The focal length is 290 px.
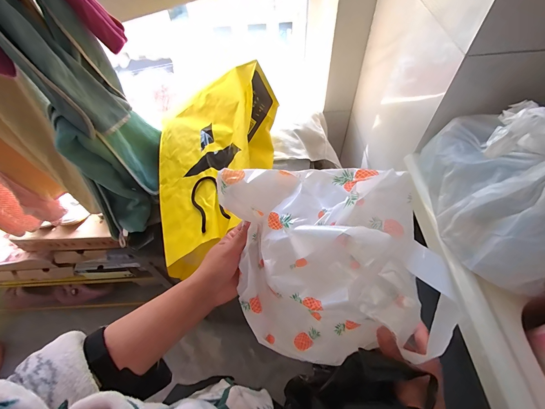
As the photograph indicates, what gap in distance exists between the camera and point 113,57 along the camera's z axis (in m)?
1.38

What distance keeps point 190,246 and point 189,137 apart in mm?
241

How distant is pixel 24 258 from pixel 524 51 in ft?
4.77

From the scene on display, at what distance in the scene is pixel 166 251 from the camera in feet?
1.66

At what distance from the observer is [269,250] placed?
1.057ft

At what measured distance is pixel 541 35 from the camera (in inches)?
15.37

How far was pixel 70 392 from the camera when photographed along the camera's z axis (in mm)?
283

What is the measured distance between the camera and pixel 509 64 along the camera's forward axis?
42.4 cm

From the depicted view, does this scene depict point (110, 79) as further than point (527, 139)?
Yes

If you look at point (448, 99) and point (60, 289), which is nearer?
point (448, 99)

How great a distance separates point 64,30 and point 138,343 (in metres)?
0.51

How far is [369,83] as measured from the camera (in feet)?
2.61

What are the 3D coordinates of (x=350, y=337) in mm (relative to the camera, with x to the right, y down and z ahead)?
(100, 170, 370)

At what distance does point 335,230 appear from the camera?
26.1 centimetres

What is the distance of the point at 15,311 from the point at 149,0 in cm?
151.6

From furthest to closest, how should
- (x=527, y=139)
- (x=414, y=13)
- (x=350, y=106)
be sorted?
(x=350, y=106) > (x=414, y=13) > (x=527, y=139)

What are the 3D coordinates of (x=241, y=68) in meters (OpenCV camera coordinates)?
(-0.069, -0.301, 0.646)

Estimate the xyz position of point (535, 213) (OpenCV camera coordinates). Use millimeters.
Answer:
(309, 10, 341)

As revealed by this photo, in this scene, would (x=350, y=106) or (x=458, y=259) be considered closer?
(x=458, y=259)

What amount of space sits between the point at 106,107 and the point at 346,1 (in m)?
0.59

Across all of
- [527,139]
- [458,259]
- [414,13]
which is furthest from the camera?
[414,13]

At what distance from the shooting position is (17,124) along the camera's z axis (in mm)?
562

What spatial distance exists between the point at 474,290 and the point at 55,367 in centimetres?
53.3
